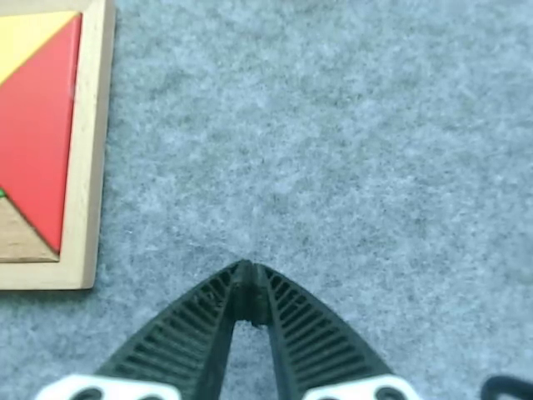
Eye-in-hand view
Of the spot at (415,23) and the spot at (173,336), the spot at (173,336) is higher.
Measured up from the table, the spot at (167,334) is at 5 centimeters.
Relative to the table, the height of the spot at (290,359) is 5 centimeters.
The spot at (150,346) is 5 centimeters above the table.
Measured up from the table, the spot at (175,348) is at 5 centimeters.
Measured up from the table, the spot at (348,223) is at 0 centimeters.
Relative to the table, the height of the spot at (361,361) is 5 centimeters.
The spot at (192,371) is 6 centimeters above the table.
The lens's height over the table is 14 centimeters.
